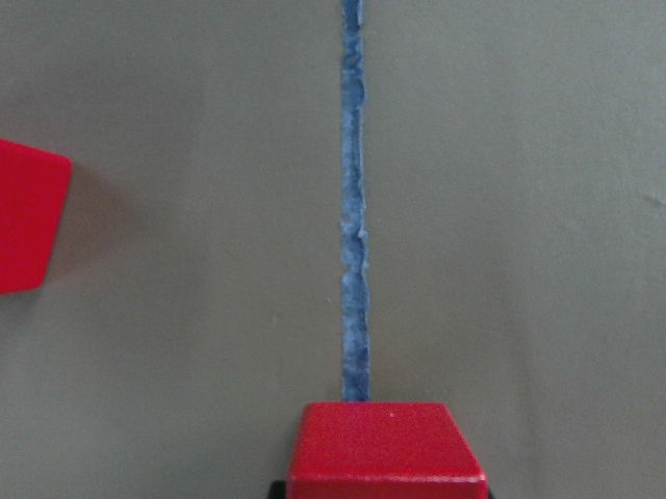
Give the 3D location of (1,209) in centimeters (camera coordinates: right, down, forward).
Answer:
(-10.0, -1.2, 14.4)

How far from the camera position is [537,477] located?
0.575 ft

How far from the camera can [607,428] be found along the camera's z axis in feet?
0.572

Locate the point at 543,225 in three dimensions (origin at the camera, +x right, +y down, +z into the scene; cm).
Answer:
(7.5, -0.8, 17.3)

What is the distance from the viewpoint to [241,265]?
0.176 metres

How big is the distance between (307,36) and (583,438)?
0.580 feet

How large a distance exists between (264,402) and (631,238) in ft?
0.477

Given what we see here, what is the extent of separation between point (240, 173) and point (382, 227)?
0.055m

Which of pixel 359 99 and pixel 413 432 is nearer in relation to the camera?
pixel 413 432

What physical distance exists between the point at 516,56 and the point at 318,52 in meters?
0.071

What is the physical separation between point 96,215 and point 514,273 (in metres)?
0.154

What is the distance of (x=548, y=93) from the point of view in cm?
17.2

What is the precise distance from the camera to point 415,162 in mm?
174

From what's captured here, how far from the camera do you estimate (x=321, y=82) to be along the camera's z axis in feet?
0.571

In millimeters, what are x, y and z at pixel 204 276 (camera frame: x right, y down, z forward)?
(-48, 10, 176)

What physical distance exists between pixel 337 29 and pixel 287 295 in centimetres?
9.8

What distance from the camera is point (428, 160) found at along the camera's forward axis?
17.4 cm

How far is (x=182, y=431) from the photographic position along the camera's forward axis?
0.582 feet

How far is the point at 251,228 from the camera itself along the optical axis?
176 mm

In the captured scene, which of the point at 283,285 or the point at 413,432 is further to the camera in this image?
the point at 283,285
